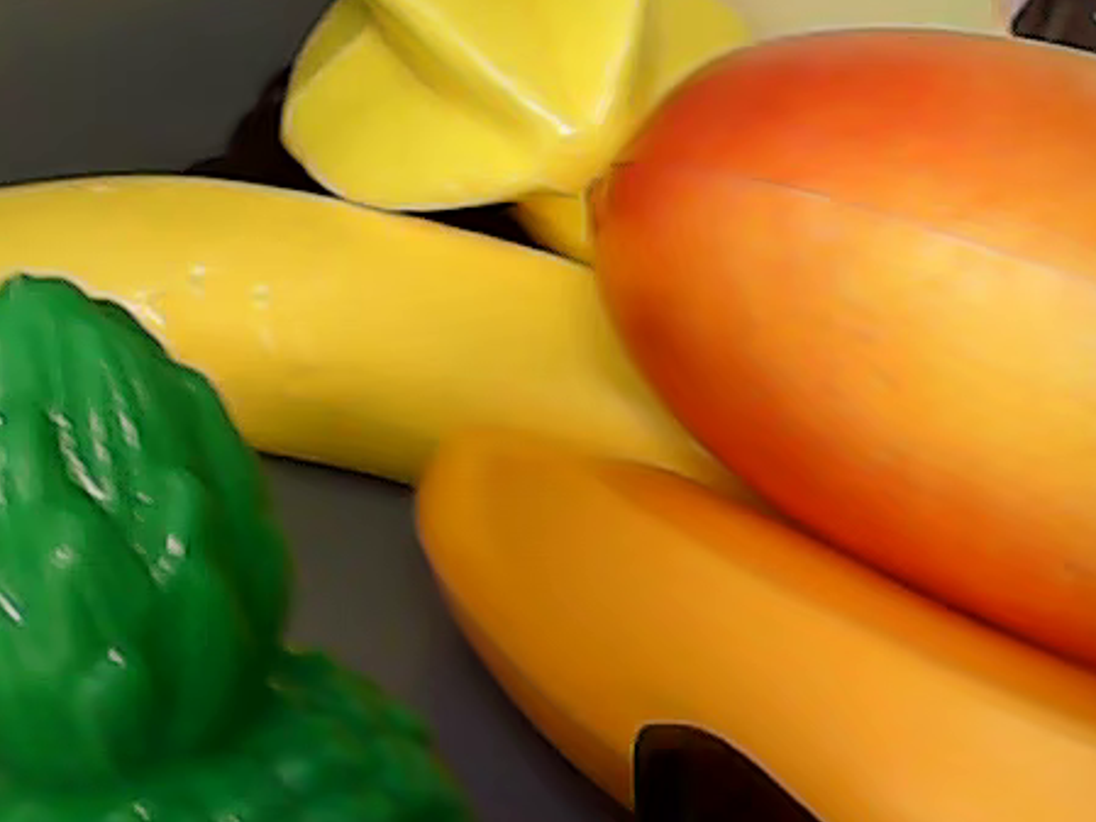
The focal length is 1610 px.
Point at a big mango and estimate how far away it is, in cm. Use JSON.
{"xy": [926, 332], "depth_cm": 12.7}
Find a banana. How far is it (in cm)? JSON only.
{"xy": [242, 318], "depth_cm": 19.4}
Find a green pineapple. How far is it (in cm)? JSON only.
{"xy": [147, 796], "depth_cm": 9.4}
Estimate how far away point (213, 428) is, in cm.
9.2
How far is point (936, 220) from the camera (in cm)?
12.8
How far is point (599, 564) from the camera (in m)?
0.151
